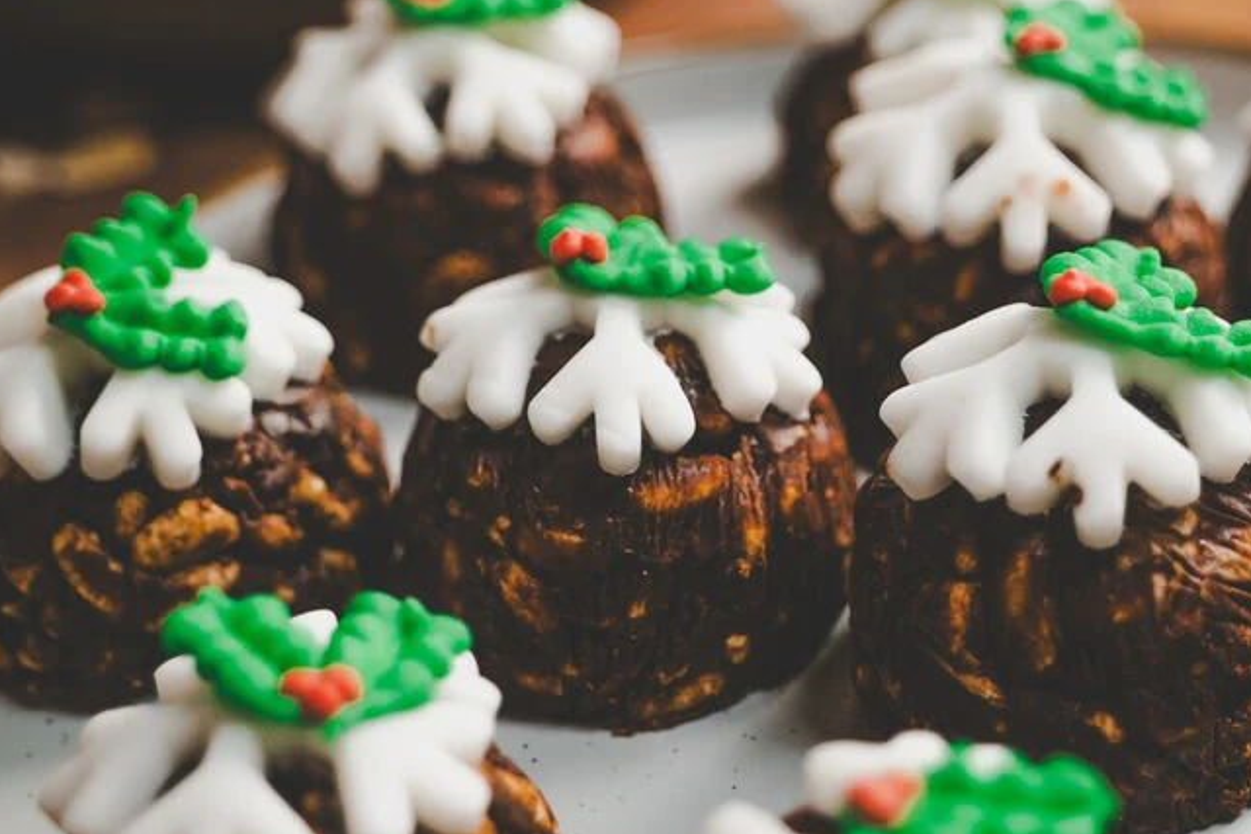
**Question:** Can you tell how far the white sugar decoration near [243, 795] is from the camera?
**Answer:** 27.5 centimetres

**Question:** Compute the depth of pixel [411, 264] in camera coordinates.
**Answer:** 36.2 centimetres

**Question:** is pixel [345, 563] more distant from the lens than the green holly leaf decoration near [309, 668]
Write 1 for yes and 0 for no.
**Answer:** 1

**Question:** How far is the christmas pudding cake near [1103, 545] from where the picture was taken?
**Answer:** 30.0 centimetres

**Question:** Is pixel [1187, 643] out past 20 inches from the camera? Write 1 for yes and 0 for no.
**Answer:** 0

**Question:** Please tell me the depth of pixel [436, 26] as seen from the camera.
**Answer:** 36.4 centimetres

